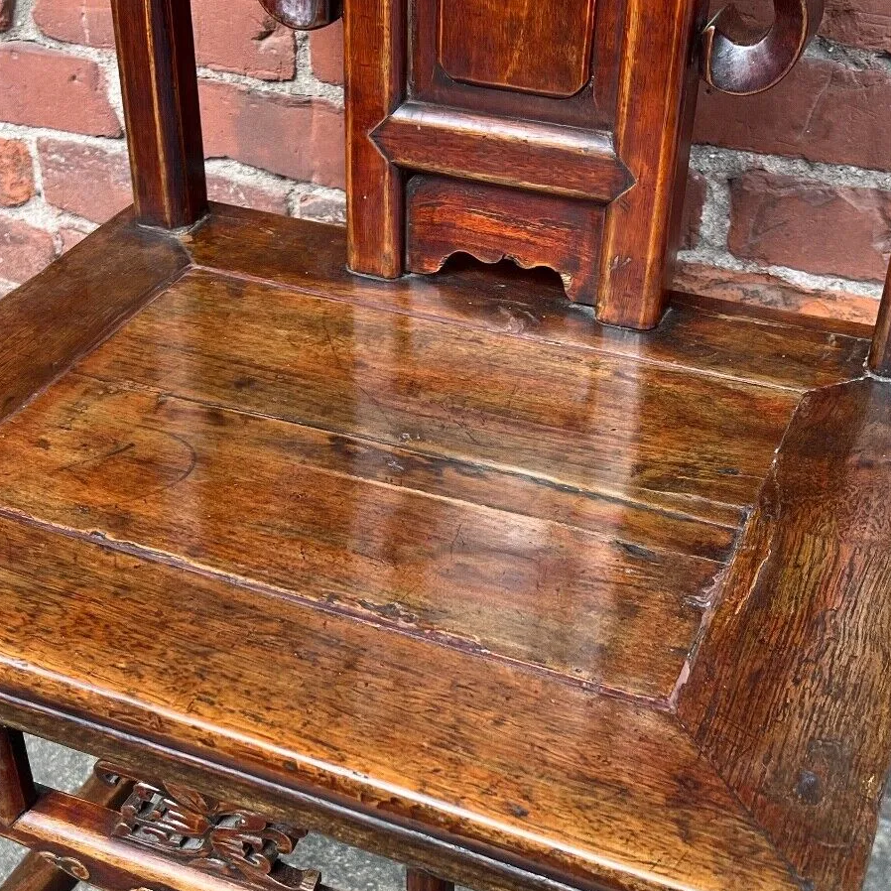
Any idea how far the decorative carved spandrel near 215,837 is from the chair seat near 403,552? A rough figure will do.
0.15 m

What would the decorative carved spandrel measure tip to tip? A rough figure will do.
0.09 m

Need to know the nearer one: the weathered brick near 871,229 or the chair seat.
the chair seat

